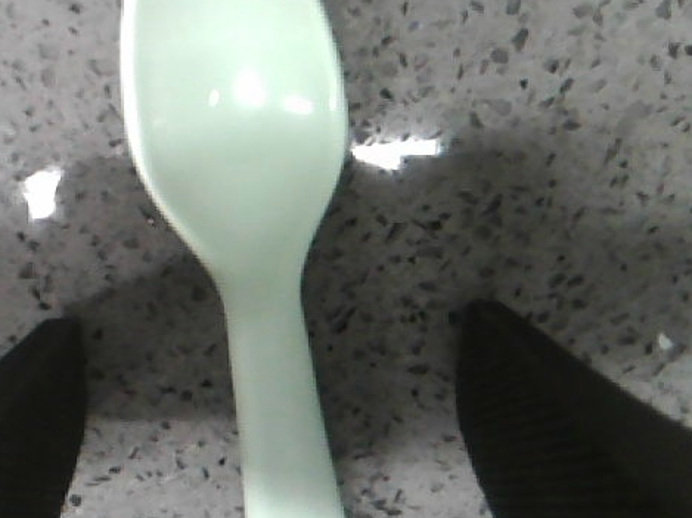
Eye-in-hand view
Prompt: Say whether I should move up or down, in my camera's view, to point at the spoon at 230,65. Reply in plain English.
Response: Seen from the hand camera, aiming at the spoon at 230,65 calls for a shift up.

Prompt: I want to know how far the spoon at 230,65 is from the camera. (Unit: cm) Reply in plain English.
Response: The photo places the spoon at 230,65 at a depth of 10.3 centimeters.

